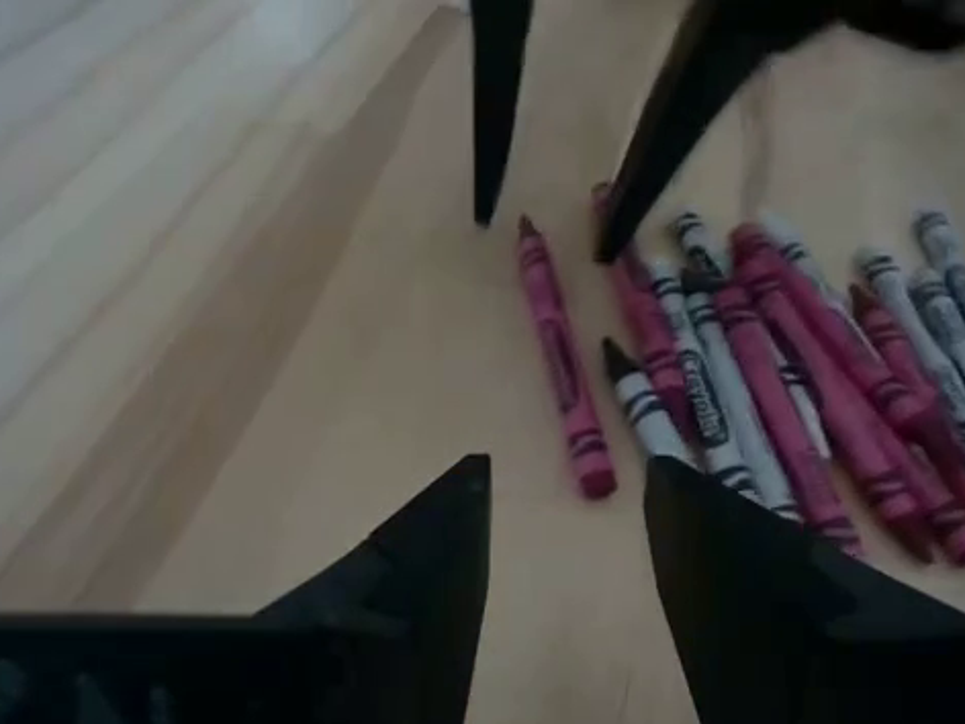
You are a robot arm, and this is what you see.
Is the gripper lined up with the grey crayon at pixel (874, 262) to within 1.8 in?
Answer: No.
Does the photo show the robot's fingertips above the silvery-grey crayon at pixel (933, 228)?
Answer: No.
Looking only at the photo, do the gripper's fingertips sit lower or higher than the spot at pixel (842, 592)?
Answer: Higher.
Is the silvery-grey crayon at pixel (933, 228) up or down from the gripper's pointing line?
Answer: Up.
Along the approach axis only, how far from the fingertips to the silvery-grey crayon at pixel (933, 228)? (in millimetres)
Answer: 129 mm.
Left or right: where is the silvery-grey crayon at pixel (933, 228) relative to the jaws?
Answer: Right.
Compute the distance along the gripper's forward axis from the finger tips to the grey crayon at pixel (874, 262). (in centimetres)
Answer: 11.2 cm.
